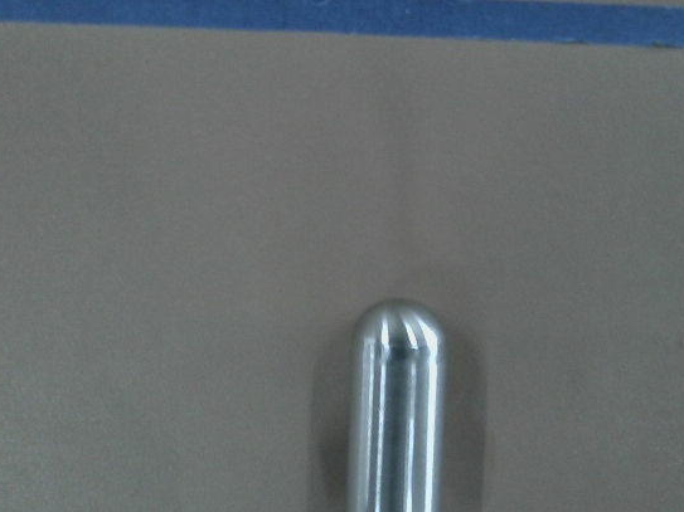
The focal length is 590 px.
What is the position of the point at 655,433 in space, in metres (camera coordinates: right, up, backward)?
(0.089, -0.051, -0.163)

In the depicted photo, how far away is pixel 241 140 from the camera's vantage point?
153mm

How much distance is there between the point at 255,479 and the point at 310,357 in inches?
1.56

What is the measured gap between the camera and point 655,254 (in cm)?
15.5

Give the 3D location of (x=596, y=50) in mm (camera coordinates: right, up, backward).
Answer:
(65, 52, -148)

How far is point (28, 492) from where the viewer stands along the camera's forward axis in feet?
0.556

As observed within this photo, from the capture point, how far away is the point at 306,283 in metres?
0.158

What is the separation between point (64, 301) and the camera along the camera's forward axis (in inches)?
6.33

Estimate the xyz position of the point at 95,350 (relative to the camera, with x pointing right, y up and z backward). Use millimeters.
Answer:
(-67, -26, -163)

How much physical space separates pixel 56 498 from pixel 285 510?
6.6 cm

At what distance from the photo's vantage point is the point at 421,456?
0.153 m

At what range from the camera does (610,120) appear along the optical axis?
0.493 ft

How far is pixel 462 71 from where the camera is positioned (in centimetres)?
14.9

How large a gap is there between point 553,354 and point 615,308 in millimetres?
21

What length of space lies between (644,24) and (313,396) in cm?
13.1

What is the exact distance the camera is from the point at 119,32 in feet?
0.492

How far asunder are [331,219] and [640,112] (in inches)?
3.35

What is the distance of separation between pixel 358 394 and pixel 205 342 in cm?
4.4
